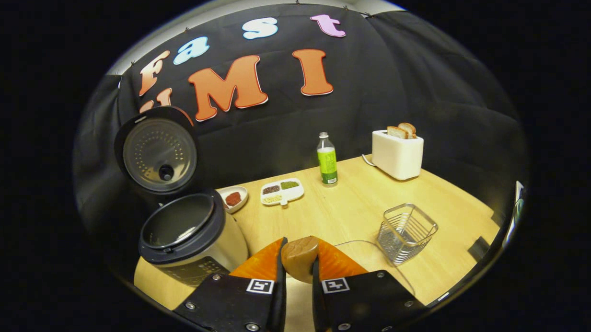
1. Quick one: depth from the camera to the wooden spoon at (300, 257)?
~8.7 centimeters
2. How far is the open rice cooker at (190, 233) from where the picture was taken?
~18.6 centimeters
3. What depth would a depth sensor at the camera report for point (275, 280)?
~6.5 centimeters
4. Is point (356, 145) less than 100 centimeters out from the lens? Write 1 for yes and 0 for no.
1
